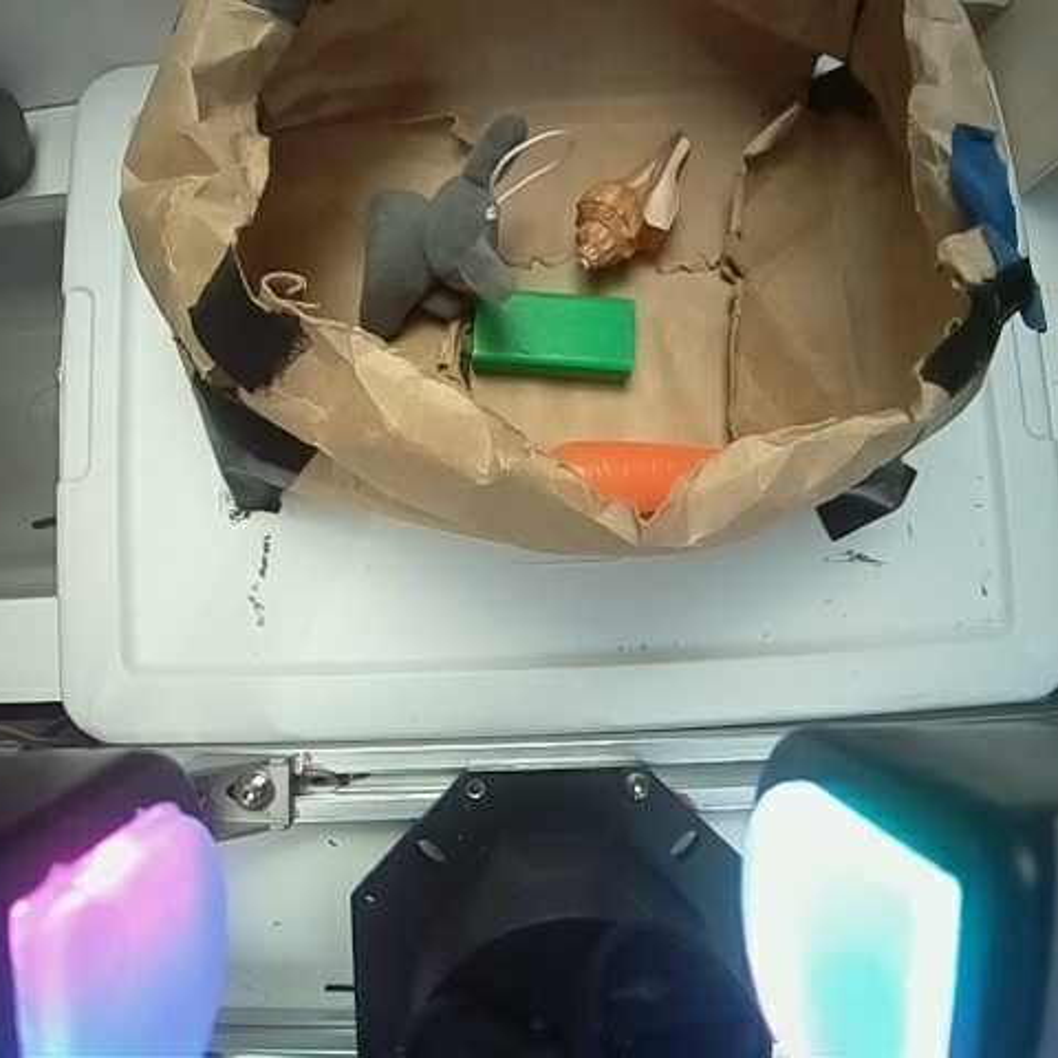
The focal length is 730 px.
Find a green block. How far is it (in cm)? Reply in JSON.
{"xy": [549, 336], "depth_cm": 27.7}
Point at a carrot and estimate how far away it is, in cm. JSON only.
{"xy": [638, 472], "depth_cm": 26.7}
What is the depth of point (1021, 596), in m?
0.279
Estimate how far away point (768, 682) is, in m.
0.279
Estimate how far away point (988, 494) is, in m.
0.285
